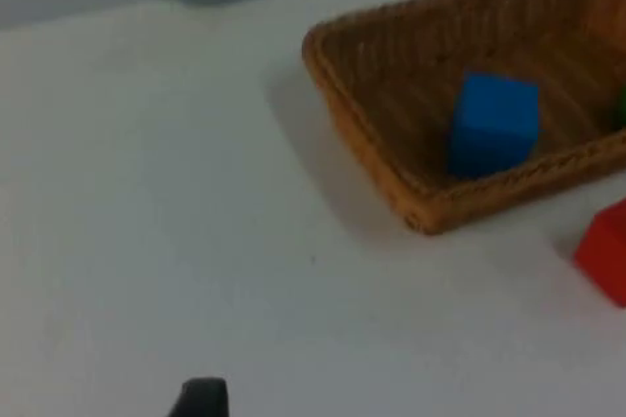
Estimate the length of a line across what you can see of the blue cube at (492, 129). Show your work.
Real size ~ 5.4 cm
Opposite edges: (454, 121), (536, 138)
Size in pixels = sqrt((536 - 454)**2 + (138 - 121)**2) = 84 px
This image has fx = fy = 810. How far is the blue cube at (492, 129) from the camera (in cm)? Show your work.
Distance from the camera = focal length * real size / size in pixels = 810 * 5.4 / 84 = 52.1 cm
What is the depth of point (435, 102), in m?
0.637
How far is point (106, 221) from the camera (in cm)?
57.5
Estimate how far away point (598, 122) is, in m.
0.623
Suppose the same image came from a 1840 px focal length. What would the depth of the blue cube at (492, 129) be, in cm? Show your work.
Distance from the camera = focal length * real size / size in pixels = 1840 * 5.4 / 84 = 118.3 cm
